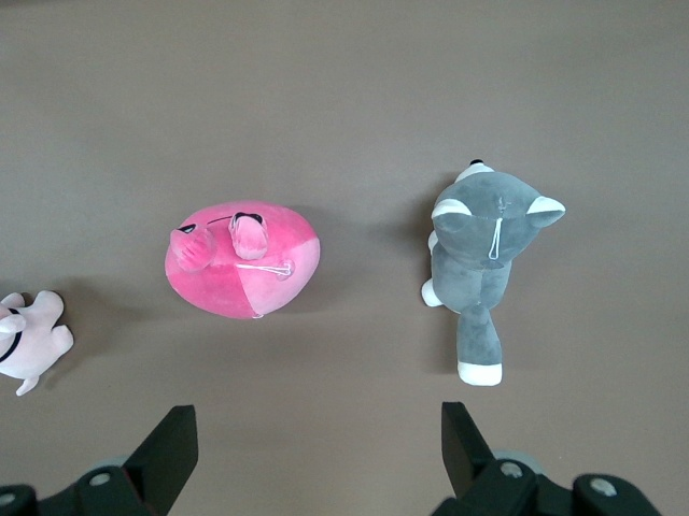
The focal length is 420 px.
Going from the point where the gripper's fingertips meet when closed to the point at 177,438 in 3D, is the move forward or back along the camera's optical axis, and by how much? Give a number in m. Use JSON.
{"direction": "back", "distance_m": 0.032}

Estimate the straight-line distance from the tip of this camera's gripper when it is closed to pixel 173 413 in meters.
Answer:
0.054

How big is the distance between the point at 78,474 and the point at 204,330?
0.998ft

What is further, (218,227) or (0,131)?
(0,131)

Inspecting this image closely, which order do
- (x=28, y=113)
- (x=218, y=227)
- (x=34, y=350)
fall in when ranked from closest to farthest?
1. (x=218, y=227)
2. (x=34, y=350)
3. (x=28, y=113)

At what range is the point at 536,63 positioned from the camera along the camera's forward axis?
1.893ft

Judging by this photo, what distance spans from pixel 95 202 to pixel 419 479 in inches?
24.95

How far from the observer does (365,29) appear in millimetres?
577

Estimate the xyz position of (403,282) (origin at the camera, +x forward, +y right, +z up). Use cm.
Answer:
(60.5, 8.1, -3.3)

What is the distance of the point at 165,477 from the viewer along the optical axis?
0.406 ft

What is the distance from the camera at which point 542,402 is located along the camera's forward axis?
614 mm

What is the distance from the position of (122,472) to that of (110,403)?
62.0 cm

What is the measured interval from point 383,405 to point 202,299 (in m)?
0.312

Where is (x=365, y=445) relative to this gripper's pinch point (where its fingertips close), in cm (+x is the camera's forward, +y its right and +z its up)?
(46.0, 3.8, -22.0)

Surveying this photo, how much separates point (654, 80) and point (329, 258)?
1.699 feet

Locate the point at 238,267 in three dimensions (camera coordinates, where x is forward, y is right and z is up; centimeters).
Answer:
(44.3, -11.6, -0.8)

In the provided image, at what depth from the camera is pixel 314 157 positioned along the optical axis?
1.944 ft

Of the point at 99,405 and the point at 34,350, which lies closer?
the point at 34,350

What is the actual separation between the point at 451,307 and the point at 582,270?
8.43 inches

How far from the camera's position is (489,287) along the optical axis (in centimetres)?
50.8

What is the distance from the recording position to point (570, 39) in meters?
0.574

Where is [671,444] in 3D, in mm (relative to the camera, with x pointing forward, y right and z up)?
(615, 482, -276)

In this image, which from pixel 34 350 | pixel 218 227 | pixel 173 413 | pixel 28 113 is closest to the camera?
pixel 173 413

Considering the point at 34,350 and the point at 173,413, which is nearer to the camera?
the point at 173,413

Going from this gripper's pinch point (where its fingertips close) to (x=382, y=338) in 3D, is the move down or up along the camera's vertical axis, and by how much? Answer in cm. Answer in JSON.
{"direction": "down", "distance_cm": 5.5}

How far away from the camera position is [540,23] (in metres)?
0.573

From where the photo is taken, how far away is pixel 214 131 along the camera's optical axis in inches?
23.30
